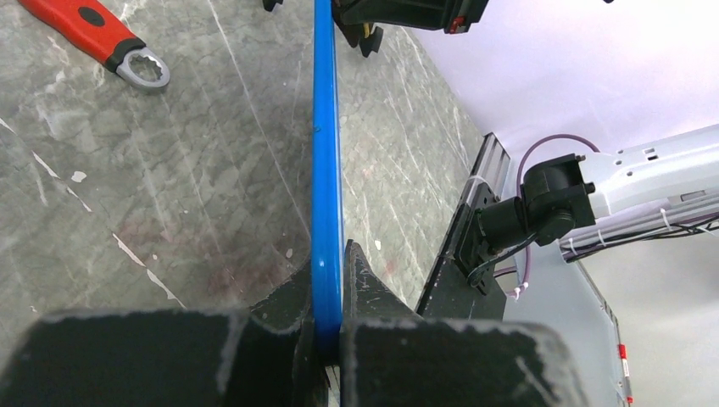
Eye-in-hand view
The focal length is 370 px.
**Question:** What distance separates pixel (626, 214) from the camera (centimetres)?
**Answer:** 69.9 cm

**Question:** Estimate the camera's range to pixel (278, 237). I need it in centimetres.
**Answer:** 28.5 cm

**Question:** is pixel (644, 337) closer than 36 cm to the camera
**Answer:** no

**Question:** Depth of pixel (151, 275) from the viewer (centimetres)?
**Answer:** 21.2 cm

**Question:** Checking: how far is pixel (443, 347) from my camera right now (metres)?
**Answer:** 0.032 m

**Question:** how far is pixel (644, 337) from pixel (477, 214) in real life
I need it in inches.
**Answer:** 28.1 in

